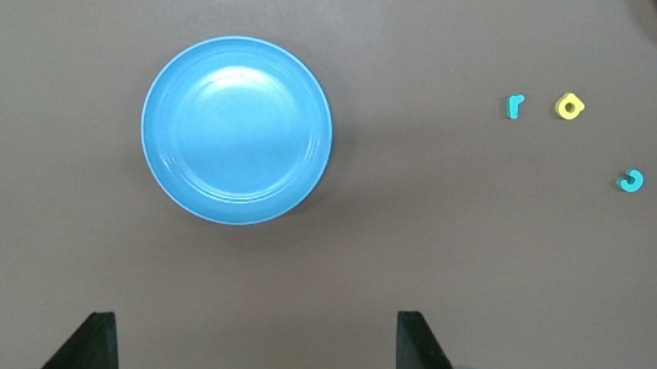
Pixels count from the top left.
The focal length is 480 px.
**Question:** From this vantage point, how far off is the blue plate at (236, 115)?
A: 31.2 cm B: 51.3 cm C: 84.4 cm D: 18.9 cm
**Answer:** B

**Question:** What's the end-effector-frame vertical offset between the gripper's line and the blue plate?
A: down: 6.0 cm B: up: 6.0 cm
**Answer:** B

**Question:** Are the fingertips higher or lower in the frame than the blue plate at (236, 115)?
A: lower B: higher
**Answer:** A

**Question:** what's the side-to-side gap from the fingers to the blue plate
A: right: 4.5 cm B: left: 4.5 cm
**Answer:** B

